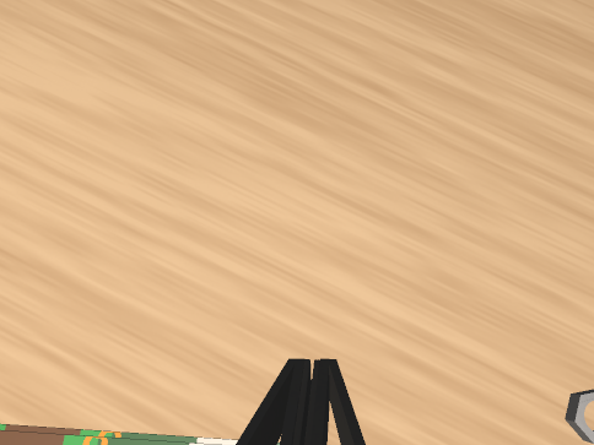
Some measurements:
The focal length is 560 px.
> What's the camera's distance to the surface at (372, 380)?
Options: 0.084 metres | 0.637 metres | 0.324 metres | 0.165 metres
0.165 metres
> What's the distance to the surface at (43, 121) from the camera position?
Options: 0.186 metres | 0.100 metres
0.186 metres
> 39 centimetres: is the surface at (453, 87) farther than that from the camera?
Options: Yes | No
No
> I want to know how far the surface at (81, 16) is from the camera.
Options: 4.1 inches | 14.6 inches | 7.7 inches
7.7 inches
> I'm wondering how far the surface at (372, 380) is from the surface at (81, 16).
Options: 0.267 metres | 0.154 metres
0.154 metres
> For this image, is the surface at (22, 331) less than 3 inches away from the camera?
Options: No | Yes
No
